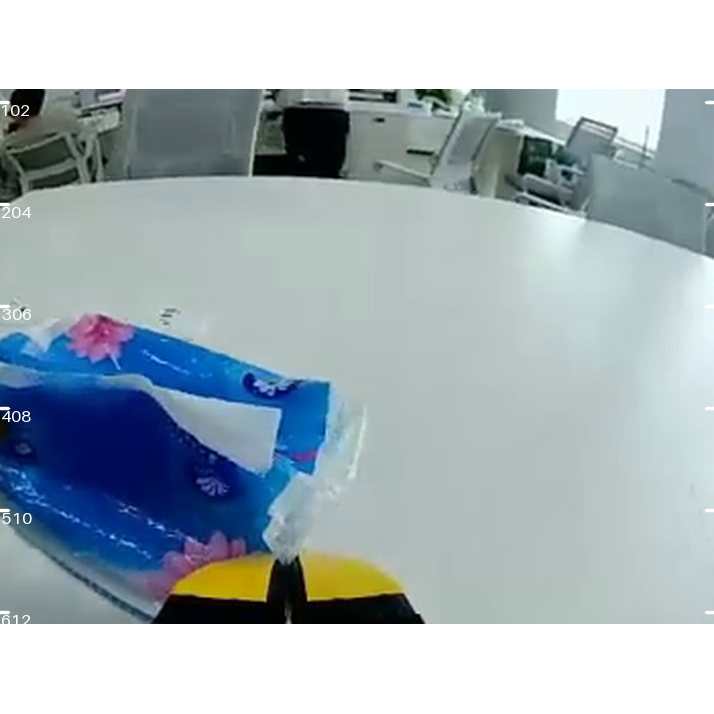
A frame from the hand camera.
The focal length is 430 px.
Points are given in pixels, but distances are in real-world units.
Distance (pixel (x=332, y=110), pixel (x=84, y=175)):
5.5 feet
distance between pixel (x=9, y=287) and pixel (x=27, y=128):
7.8 feet
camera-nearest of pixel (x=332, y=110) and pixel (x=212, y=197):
Pixel (x=212, y=197)
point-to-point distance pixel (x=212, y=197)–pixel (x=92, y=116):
10.4 feet
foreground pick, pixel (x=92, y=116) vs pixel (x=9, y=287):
Pixel (x=9, y=287)
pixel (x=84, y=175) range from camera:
7.4 feet
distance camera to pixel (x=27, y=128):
5.8 feet
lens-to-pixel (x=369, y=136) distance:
8.3 feet
